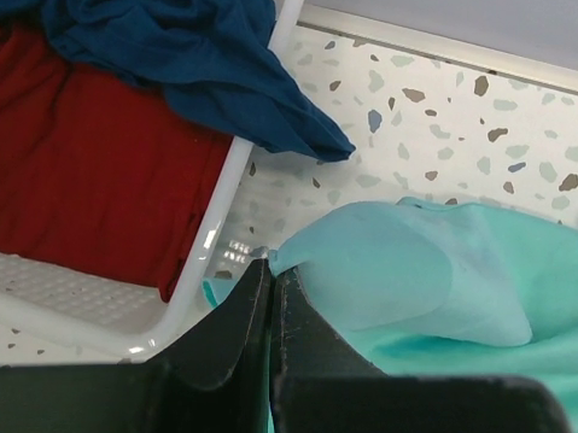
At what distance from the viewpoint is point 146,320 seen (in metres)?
0.323

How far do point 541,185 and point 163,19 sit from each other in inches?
13.15

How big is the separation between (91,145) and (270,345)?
343 millimetres

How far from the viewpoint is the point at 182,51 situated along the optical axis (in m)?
0.329

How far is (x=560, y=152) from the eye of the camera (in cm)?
40.1

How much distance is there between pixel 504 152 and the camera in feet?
1.329

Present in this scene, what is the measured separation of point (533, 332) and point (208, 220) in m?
0.267

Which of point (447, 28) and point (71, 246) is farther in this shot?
point (447, 28)

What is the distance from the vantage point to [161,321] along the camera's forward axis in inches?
11.82

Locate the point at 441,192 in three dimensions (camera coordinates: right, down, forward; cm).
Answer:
(13.2, -2.1, 40.4)

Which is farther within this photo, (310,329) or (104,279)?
(104,279)

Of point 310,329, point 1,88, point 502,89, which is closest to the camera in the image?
point 310,329

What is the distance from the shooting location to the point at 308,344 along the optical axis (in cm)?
8.4

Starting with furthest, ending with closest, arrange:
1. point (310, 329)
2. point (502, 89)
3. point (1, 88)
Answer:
point (502, 89)
point (1, 88)
point (310, 329)

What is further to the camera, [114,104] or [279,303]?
[114,104]

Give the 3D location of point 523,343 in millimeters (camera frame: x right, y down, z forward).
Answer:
(180, 97, 359)

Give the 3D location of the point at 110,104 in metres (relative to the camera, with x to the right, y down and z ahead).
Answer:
(-0.147, -0.093, 0.385)

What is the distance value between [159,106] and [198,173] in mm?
67

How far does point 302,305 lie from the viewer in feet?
0.344

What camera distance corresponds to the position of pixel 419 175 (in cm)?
40.8

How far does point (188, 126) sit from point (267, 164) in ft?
0.262

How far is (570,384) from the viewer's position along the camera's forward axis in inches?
13.90
